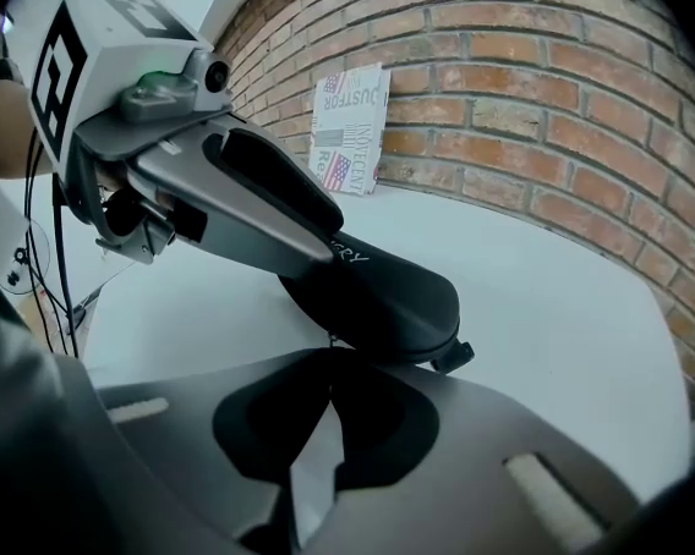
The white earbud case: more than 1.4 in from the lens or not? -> The camera can't see the white earbud case from here.
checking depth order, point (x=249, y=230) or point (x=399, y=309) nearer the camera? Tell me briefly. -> Depth-wise, of point (x=249, y=230) and point (x=399, y=309), the nearer is point (x=249, y=230).
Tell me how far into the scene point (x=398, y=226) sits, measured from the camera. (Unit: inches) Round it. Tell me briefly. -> In this image, the depth of point (x=398, y=226) is roughly 10 in.
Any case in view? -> Yes.
